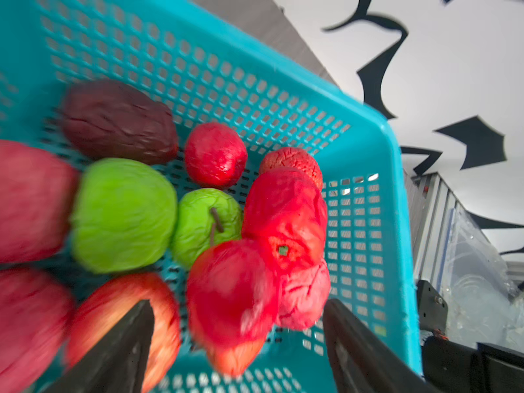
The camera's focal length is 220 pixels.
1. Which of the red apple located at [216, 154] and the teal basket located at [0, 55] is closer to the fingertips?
Closest is the red apple.
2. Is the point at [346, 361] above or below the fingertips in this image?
The point at [346, 361] appears below the fingertips in the image.
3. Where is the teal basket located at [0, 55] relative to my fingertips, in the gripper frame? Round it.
It's 15 cm left, 10 cm up and 10 cm forward in the gripper's frame.
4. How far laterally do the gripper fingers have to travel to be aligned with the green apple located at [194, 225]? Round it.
About 3 cm left, I think.
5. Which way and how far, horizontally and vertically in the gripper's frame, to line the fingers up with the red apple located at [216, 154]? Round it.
The alignment correction needed for the red apple located at [216, 154] in the gripper's own frame is 1 cm left and 3 cm up.
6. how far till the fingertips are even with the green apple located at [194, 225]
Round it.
7 cm.
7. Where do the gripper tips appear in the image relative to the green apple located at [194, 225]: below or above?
The gripper tips appear below the green apple located at [194, 225] in the image.
